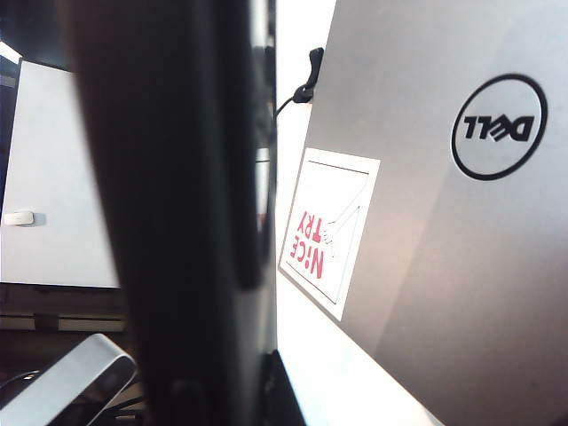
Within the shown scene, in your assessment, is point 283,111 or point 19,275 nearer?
point 283,111

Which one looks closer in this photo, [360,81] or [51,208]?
[360,81]

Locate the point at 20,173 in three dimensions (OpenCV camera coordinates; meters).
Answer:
(-1.503, -0.214, 2.271)

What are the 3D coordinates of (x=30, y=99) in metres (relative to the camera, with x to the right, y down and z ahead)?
(-1.416, -0.613, 2.218)

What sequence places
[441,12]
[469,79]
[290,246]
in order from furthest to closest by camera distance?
[290,246], [441,12], [469,79]

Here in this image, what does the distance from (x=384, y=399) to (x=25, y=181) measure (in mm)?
2593

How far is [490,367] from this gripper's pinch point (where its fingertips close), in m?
0.092

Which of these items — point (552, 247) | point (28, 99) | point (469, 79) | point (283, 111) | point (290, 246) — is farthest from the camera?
point (28, 99)

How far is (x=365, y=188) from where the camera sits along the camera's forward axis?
0.223 m

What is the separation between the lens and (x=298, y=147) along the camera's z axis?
36.1 cm

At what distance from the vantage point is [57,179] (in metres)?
2.317

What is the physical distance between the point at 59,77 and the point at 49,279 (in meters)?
1.167

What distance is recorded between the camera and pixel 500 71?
0.155m

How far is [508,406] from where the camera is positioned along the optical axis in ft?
0.434

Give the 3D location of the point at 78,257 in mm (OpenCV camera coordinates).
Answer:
(-1259, 276, 2426)

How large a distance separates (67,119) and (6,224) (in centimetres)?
69.7

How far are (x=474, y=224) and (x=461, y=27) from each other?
3.45 inches

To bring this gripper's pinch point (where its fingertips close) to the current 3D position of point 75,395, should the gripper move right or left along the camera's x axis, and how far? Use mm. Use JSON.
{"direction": "left", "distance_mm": 85}

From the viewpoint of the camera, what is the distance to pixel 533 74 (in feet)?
0.465

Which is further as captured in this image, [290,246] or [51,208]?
[51,208]

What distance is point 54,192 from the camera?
232.7cm

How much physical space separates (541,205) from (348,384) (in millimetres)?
159

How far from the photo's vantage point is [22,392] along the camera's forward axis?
0.166 meters

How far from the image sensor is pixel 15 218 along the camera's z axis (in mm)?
2305

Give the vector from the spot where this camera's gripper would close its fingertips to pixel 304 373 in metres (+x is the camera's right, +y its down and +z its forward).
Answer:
(0.020, 0.078, 0.194)

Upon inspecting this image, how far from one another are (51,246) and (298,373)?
2513 millimetres

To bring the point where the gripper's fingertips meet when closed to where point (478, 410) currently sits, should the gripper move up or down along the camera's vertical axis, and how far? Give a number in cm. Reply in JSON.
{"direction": "down", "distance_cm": 3.3}
